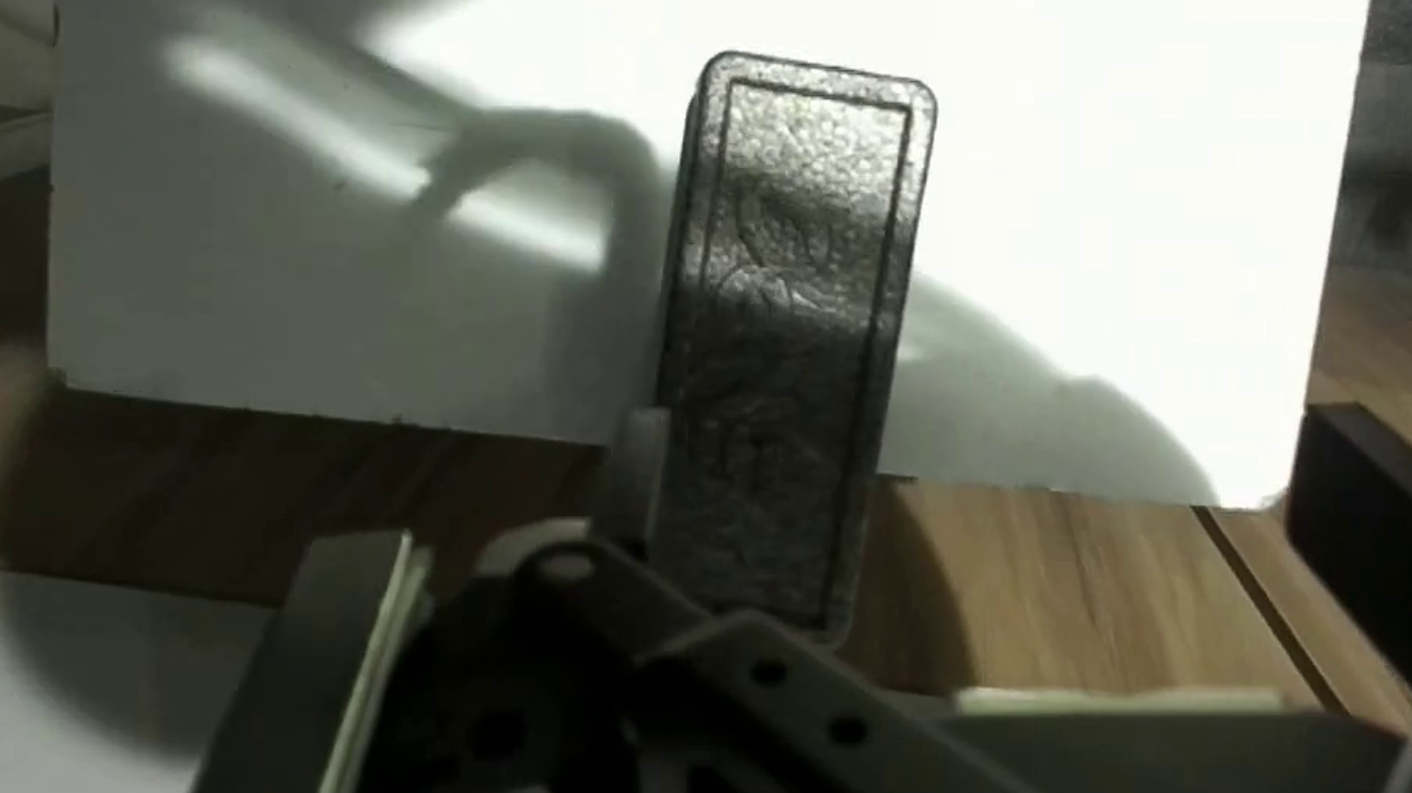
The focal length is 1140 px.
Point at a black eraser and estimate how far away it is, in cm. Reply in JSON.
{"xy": [800, 282], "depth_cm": 24.3}
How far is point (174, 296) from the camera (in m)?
0.27
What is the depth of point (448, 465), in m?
0.60
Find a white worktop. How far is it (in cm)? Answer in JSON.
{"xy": [1160, 157], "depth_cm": 25.6}
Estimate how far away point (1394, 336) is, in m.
1.07
